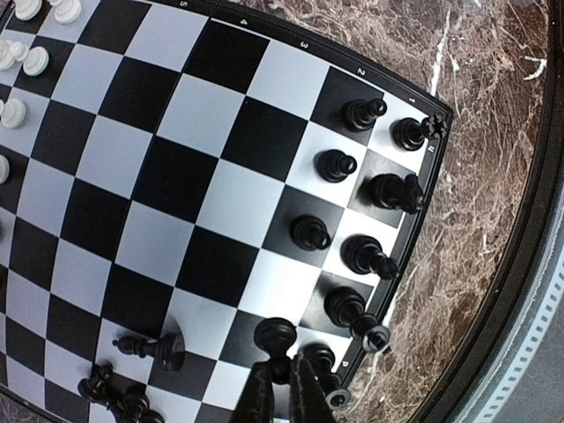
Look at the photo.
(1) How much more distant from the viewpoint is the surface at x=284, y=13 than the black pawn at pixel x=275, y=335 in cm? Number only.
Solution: 4.5
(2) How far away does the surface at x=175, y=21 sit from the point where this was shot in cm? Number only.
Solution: 12.3
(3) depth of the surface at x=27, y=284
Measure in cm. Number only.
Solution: 12.3
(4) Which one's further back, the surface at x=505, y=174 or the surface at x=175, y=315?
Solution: surface at x=505, y=174
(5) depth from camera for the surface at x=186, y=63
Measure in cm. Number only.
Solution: 12.6
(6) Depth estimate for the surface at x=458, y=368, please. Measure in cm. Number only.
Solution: 18.6
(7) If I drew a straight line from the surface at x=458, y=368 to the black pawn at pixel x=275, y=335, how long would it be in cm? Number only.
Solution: 18.7
